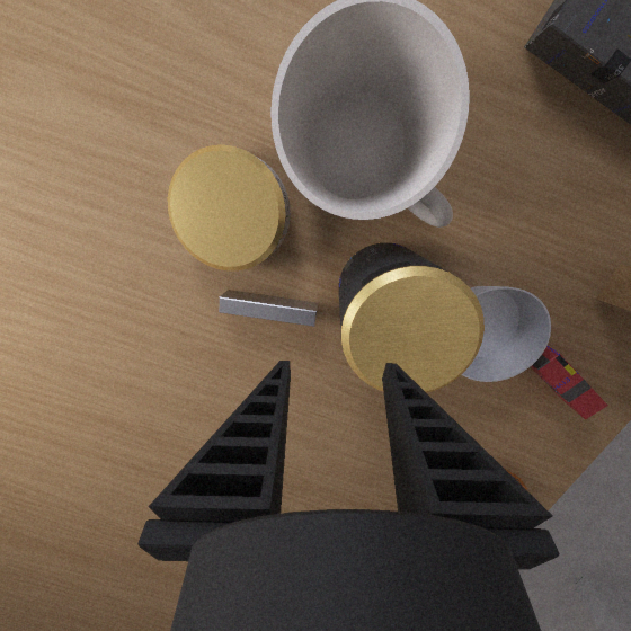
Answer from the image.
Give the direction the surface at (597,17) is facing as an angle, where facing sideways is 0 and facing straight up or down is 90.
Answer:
90 degrees
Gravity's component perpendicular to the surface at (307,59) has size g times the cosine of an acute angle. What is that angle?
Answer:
86 degrees
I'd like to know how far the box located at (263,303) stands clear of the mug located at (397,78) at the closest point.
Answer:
8.2 cm
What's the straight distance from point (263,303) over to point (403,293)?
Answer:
13.0 cm
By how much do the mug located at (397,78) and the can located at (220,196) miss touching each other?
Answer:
1.8 cm
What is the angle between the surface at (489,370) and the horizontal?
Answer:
78 degrees
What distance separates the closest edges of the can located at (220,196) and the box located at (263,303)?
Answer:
2.4 cm
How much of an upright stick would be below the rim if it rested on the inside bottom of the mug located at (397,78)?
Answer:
8.2 cm
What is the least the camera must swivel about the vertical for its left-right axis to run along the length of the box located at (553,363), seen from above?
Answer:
43 degrees
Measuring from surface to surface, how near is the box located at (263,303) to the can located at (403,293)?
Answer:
1.9 cm
